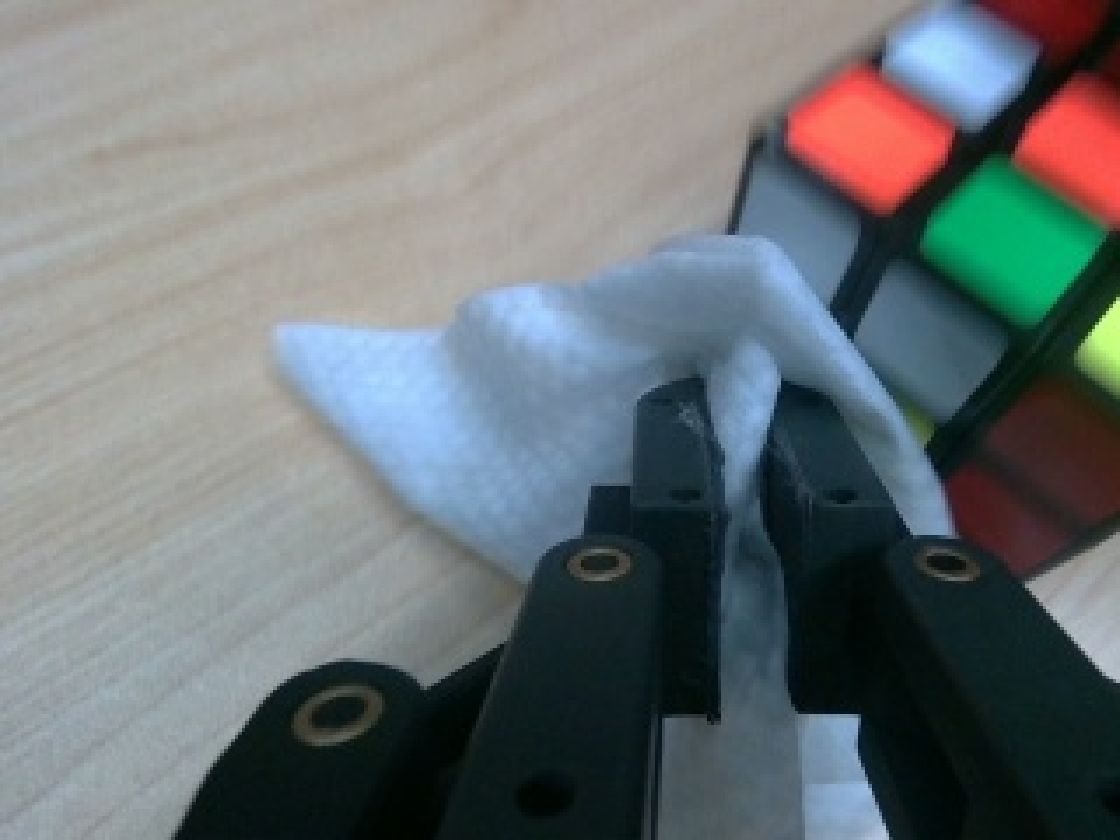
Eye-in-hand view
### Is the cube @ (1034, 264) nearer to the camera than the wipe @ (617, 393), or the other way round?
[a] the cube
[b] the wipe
a

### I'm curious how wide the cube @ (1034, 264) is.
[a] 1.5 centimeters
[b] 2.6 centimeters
a

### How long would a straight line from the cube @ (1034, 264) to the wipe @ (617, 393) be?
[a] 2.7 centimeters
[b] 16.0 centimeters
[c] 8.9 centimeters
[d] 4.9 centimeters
d

